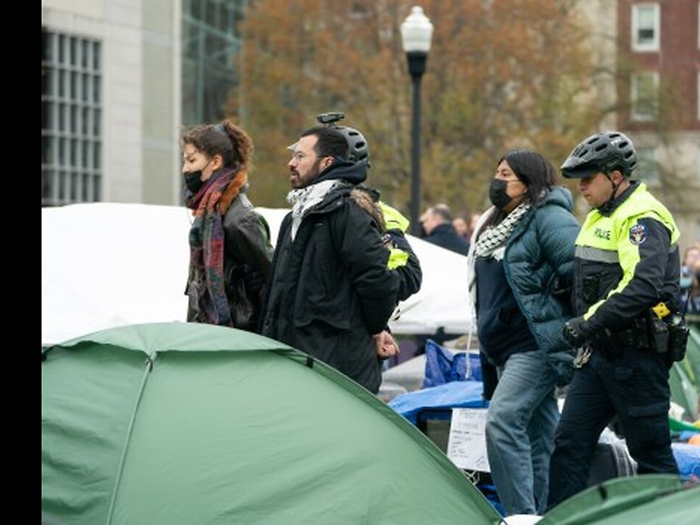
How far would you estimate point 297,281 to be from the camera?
27.2 ft

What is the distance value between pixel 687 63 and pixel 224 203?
65532 millimetres

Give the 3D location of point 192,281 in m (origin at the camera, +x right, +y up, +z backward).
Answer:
(-0.72, -0.09, -8.76)

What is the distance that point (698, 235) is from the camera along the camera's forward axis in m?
73.7

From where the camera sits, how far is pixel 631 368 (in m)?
8.24

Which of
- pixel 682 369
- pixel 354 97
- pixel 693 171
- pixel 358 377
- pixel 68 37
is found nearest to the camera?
pixel 358 377

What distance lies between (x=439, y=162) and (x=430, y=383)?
3720 centimetres

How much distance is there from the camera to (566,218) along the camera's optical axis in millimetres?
8826

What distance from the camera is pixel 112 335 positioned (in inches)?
302

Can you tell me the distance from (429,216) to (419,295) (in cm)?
426

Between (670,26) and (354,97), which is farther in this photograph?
(670,26)

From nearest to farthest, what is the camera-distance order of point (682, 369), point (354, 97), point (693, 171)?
point (682, 369) → point (354, 97) → point (693, 171)

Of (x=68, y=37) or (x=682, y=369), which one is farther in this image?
(x=68, y=37)

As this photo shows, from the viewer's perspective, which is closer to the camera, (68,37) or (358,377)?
(358,377)

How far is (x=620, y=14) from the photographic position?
66.0 m

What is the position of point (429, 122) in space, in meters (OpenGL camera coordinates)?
(2.00, 3.53, -48.53)

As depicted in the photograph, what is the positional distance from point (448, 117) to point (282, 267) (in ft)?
131

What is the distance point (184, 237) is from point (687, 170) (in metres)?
53.4

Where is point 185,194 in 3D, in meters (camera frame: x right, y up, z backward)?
(-0.77, 0.32, -9.06)

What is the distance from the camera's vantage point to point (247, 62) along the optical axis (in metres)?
48.5

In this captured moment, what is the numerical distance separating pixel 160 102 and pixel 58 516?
33394 mm

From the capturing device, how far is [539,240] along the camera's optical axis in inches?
348

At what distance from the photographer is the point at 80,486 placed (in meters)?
7.08
